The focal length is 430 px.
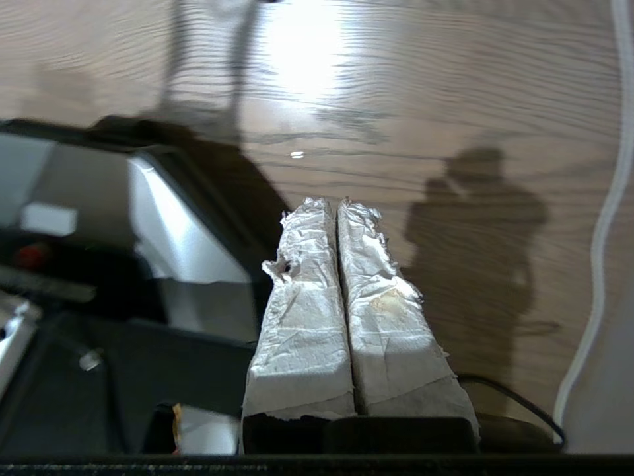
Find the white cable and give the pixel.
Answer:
(611, 198)

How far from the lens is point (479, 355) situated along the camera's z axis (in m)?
0.684

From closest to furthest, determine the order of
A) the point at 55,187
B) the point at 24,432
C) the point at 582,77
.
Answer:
1. the point at 24,432
2. the point at 55,187
3. the point at 582,77

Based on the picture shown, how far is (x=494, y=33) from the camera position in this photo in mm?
521

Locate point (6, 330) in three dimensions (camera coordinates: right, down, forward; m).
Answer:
(-0.208, 0.062, 0.273)

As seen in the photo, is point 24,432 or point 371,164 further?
point 371,164

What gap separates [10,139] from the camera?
38.7 cm

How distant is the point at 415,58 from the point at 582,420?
0.625 metres

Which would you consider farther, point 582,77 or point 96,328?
point 582,77

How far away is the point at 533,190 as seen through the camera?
0.577m

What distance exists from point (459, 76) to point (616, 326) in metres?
0.424

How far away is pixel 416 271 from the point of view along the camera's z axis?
64.5 centimetres

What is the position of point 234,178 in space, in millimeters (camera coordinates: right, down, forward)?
(-124, -88, 629)

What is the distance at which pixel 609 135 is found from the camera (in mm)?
541

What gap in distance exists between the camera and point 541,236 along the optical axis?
1.961ft

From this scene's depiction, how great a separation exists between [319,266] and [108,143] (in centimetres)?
36.6

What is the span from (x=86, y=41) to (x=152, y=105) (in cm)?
12.7

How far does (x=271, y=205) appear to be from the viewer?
25.05 inches
